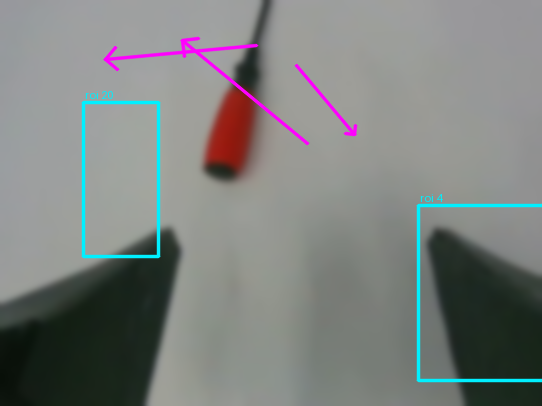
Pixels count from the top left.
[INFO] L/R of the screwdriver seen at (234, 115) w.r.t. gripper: left
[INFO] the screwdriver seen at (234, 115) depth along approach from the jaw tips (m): 0.114
